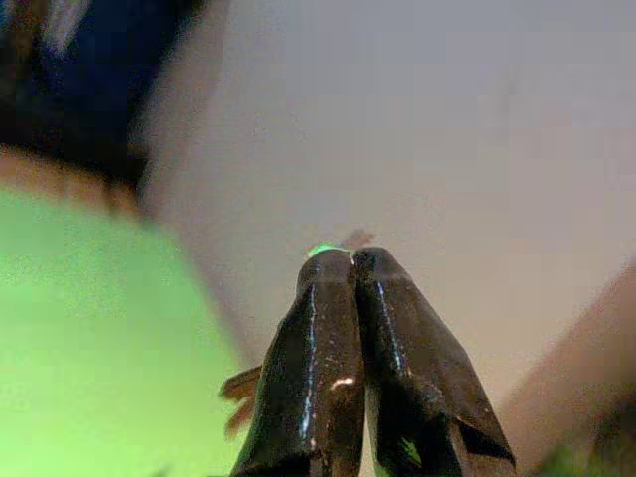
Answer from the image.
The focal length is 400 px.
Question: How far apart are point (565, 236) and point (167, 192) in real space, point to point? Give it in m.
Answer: 0.718 m

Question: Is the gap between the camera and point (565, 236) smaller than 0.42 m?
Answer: yep

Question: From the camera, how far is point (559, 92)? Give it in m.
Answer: 0.358 m

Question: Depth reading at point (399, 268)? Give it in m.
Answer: 0.086 m

